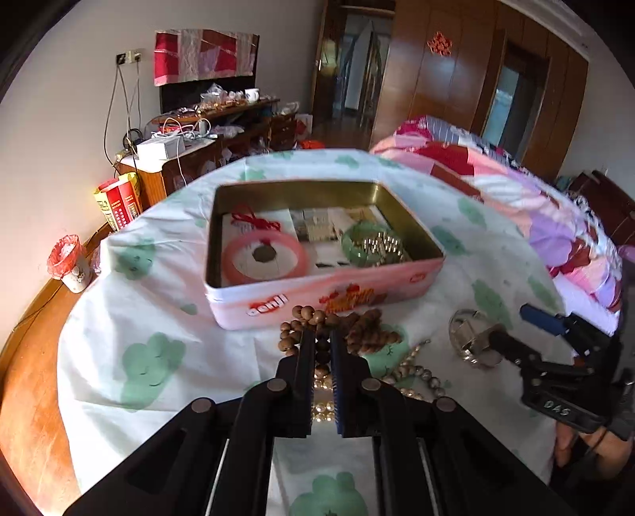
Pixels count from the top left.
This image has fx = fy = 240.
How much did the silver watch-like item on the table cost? The photo can't show what it cost.
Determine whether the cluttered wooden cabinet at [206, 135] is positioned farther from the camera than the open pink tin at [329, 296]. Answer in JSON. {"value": true}
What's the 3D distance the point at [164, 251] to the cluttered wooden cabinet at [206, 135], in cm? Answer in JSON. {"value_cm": 119.4}
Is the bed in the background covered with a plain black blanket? No, it's colourful and patterned.
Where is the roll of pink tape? It is inside the open tin on the table.
